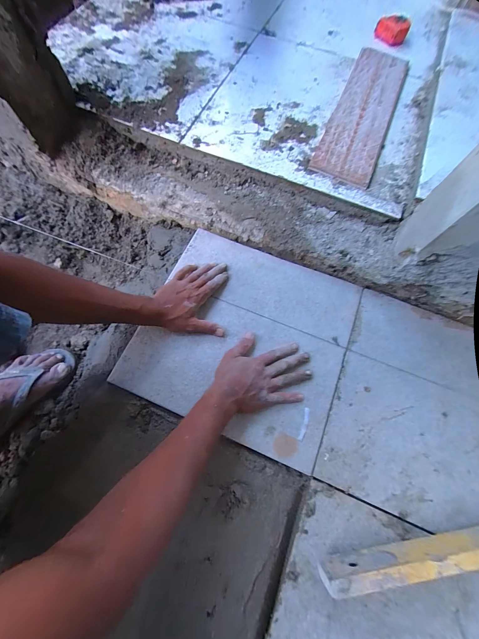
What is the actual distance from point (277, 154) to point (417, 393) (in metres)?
0.58

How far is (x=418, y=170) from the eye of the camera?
1.768ft

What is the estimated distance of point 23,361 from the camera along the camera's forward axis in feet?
1.60

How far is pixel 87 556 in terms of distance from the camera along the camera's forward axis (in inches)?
7.80

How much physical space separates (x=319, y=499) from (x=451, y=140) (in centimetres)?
79.7

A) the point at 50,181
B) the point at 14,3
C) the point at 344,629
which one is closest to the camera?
the point at 344,629

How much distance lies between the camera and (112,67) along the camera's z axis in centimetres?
61.9

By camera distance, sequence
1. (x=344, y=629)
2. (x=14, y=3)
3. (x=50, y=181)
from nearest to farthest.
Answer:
(x=344, y=629) → (x=14, y=3) → (x=50, y=181)

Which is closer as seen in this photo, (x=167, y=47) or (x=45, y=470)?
(x=45, y=470)

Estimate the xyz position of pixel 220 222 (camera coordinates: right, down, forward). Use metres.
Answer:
(-0.044, -0.221, 0.555)

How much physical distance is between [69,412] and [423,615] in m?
0.65

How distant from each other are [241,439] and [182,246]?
430mm

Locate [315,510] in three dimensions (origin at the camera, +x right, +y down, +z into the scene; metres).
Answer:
(0.123, 0.309, 0.395)

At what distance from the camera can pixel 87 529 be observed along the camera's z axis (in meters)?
0.22

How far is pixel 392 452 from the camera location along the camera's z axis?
0.43 metres

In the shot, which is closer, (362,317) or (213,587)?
(213,587)

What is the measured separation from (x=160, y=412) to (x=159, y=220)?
0.44 meters

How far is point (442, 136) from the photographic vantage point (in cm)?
56.0

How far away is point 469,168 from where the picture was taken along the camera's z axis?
1.150ft

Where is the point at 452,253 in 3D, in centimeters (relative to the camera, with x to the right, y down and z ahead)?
(33.5, -10.3, 38.3)

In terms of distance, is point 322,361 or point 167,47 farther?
point 167,47

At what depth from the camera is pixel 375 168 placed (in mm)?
540

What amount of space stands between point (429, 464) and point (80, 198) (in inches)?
36.97
